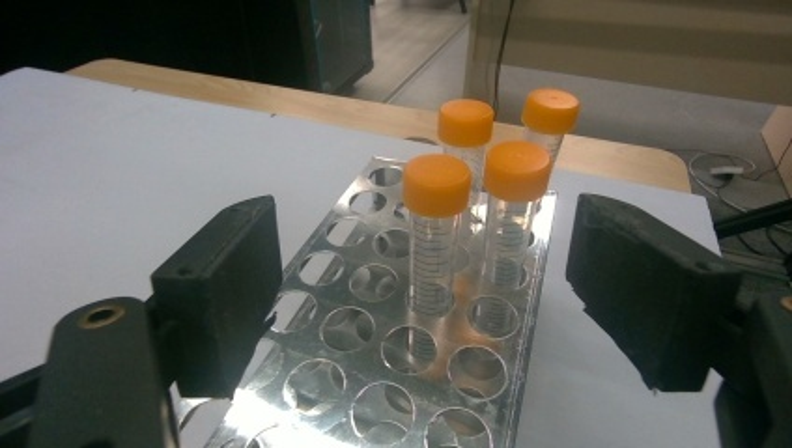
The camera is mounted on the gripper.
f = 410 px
Moving the orange-capped tube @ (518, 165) away from the photo's centre by pulling: which side is the puller on, right or left?
A. right
B. left
=> A.
If the image were rotated a full 360 degrees, which side would the orange-capped tube be on, left or right?
A. right
B. left
=> A.
